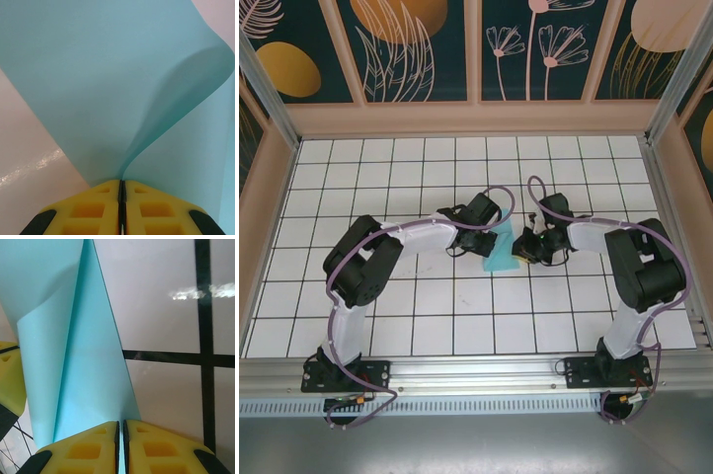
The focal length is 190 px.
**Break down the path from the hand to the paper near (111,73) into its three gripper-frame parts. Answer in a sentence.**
Move 6 millimeters to the left, 50 millimeters up and 25 millimeters forward.

